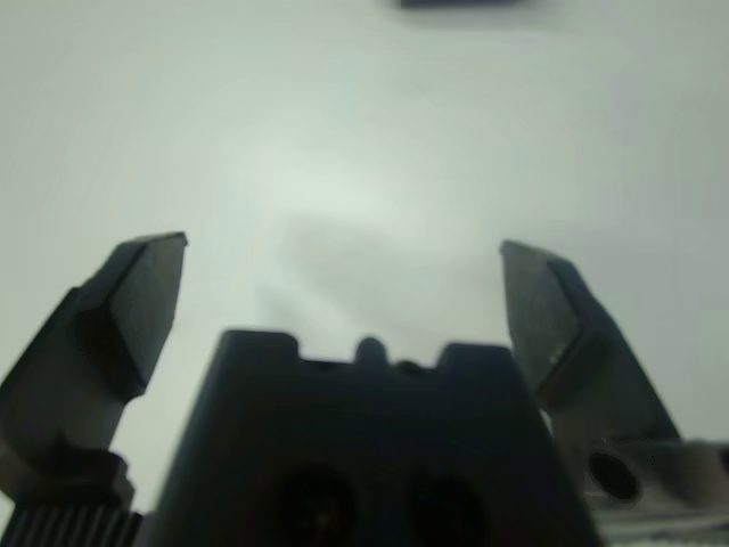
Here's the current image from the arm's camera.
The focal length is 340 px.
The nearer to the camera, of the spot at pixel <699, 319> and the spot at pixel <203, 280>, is the spot at pixel <699, 319>.
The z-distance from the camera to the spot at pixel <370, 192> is 133 mm.
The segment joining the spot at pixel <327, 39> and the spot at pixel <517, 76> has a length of 80 mm.
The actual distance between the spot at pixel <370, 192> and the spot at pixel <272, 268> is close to 52 mm.
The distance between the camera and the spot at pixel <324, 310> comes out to 135 mm.
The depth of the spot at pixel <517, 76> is 121 mm.
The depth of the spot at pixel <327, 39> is 144 mm.
